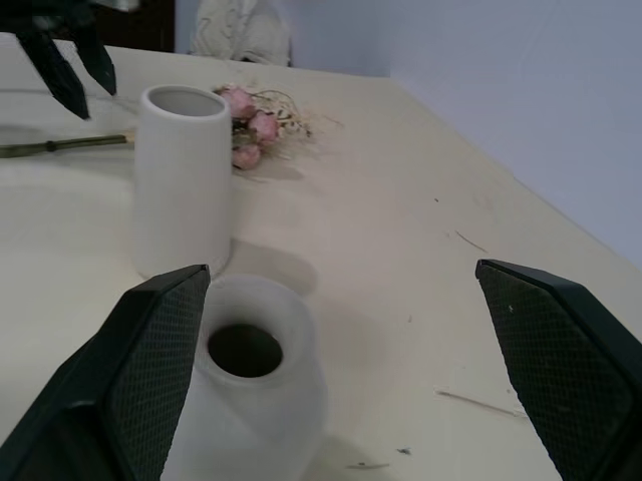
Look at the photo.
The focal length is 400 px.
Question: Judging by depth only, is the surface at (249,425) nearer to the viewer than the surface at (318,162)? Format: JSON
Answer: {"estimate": true}

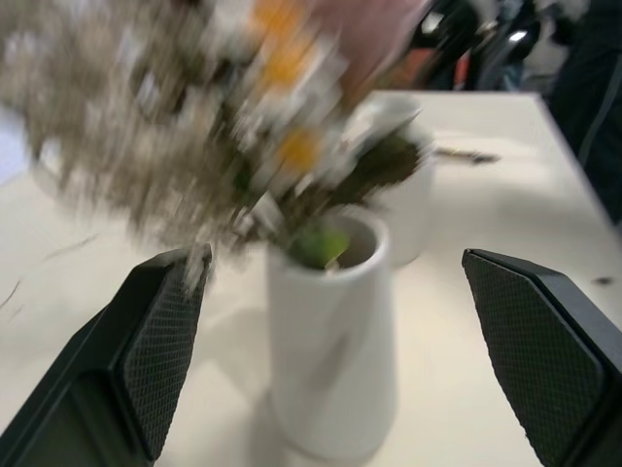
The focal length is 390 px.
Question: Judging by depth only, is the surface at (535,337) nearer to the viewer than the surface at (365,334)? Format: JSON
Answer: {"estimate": true}

